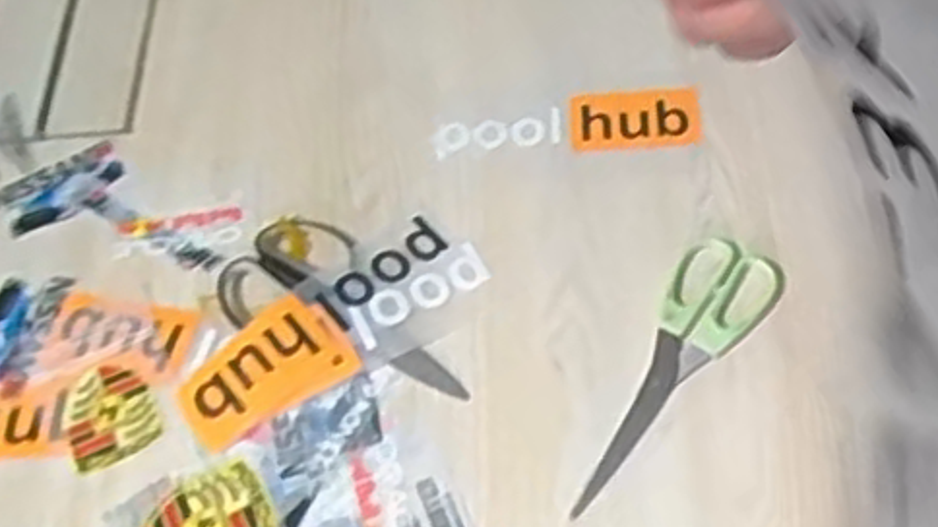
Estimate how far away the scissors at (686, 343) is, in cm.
71.5
